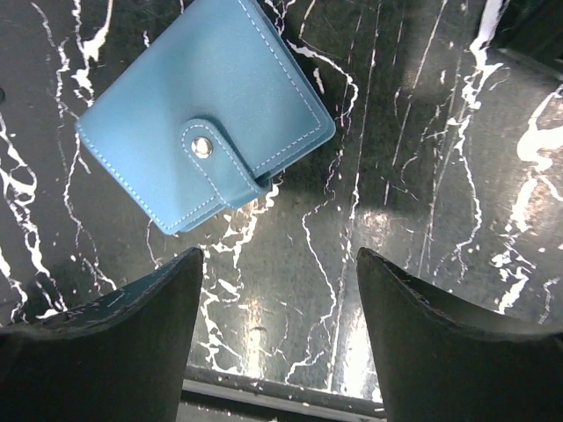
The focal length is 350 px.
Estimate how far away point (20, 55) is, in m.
0.178
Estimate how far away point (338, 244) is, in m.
0.187
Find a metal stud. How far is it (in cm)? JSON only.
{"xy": [202, 147], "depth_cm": 15.5}
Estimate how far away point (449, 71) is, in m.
0.142
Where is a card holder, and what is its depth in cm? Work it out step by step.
Pixel: (215, 109)
Edges: (149, 48), (268, 189)
Span in the image = sqrt((268 - 149)**2 + (189 - 48)**2) = 185 px
True span ~ 8.1 cm
Depth = focal length * true span / span in the image = 350 * 8.1 / 185 = 15.3 cm
